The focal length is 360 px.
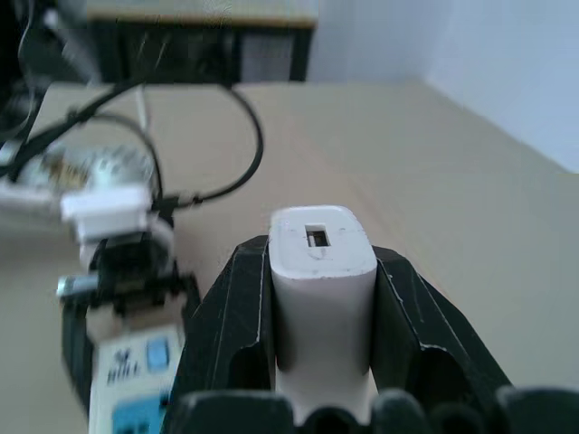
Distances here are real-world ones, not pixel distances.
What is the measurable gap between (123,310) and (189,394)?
0.231m

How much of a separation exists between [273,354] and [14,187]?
0.282 meters

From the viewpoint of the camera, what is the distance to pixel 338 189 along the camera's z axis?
456 millimetres

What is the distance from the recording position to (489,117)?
2.309 ft

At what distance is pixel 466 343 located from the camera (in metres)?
0.061

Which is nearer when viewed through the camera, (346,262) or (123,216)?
(346,262)

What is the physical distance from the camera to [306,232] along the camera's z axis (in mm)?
82

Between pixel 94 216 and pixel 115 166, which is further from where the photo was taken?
pixel 115 166

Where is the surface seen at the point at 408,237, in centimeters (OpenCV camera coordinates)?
(13.8, 2.4, 40.0)

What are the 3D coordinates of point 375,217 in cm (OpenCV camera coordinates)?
(10.7, 0.2, 42.2)

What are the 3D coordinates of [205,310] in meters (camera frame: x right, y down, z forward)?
(-0.014, 0.017, 0.063)

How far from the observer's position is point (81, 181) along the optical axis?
282mm

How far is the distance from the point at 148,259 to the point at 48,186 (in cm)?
11.0

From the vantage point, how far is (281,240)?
79mm

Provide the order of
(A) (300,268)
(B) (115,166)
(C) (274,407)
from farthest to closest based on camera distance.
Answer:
(B) (115,166) → (A) (300,268) → (C) (274,407)

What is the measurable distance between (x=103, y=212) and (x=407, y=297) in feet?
0.603

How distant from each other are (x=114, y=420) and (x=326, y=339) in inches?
6.88

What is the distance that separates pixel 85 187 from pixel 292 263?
26.4 cm

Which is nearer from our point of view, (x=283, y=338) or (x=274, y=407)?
(x=274, y=407)

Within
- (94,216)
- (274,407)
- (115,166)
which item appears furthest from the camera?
(115,166)

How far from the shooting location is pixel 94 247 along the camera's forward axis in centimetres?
23.3

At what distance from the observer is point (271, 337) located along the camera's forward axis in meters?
0.067

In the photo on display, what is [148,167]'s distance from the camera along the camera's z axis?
1.001 feet
